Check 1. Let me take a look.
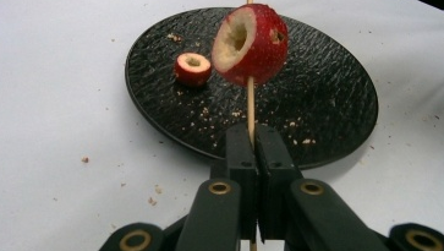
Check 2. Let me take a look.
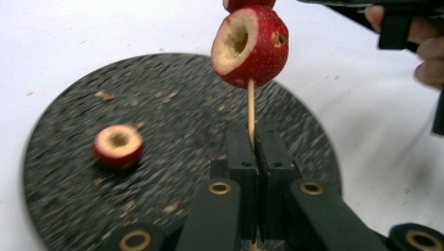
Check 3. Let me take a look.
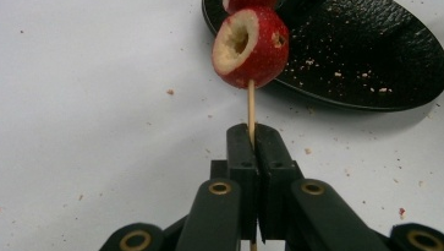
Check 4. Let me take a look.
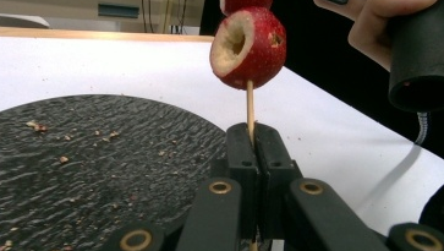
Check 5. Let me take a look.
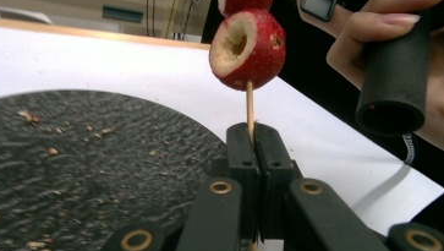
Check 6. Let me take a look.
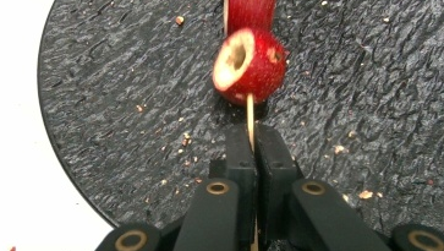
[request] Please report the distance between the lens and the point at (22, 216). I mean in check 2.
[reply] Roughly 152 mm from the viewpoint.
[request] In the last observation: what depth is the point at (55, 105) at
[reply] 111 mm.
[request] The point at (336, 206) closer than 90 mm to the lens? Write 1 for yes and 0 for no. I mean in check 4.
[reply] 1
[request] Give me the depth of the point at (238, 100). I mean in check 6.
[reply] It's about 94 mm away.
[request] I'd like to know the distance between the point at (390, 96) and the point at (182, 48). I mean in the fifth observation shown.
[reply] roughly 451 mm
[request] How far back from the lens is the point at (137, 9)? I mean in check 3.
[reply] I'd estimate 235 mm.
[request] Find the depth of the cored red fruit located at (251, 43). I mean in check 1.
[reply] Around 81 mm.
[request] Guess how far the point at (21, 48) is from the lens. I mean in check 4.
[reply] 321 mm or so.
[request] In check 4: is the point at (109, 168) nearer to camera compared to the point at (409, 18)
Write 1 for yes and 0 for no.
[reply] 0
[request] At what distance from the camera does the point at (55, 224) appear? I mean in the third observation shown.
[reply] Close to 118 mm.
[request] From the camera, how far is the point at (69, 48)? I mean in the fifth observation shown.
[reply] Looks like 347 mm.
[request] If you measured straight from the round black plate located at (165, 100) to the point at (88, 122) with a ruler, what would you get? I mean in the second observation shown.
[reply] It comes to 63 mm.
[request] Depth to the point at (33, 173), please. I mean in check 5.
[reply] The camera is 165 mm from the point at (33, 173).
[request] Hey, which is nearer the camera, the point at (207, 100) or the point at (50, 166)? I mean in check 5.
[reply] the point at (50, 166)
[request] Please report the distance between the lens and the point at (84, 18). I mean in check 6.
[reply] Roughly 130 mm.
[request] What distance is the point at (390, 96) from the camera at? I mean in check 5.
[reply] About 100 mm.
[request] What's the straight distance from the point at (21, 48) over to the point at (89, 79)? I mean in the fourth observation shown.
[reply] Roughly 101 mm.
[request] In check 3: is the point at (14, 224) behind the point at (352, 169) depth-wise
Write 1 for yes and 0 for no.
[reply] 0
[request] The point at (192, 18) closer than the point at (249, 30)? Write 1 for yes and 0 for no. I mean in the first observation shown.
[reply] 0
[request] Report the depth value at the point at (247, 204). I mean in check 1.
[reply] It's 77 mm away.
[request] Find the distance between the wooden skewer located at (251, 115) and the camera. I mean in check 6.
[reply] Estimated at 96 mm.
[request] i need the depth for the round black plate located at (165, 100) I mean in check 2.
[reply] 224 mm, roughly.
